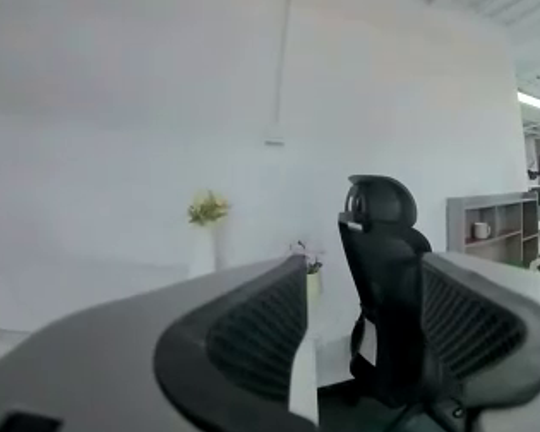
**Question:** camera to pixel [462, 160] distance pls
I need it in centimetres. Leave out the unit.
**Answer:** 127.0

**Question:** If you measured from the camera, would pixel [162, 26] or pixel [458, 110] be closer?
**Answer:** pixel [162, 26]

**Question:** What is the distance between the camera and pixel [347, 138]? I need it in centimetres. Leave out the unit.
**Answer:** 116.6

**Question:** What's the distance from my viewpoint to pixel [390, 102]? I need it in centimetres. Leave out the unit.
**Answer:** 117.4

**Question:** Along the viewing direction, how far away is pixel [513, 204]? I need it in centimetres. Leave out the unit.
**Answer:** 124.1

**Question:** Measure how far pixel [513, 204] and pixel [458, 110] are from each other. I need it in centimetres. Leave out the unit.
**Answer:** 77.9

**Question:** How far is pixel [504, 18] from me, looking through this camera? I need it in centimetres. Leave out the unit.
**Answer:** 111.3

